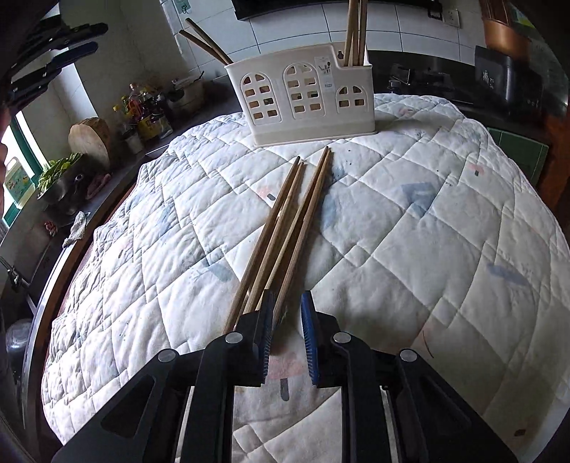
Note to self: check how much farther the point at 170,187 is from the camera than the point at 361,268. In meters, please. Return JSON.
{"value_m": 0.169}

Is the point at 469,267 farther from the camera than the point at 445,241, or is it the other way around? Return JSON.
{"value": "point at 445,241"}

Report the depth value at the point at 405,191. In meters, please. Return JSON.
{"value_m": 0.193}

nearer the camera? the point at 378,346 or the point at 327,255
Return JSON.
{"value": "point at 378,346"}

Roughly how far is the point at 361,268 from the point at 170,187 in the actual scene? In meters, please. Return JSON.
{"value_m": 0.320}

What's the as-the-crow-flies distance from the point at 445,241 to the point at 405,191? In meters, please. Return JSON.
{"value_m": 0.070}

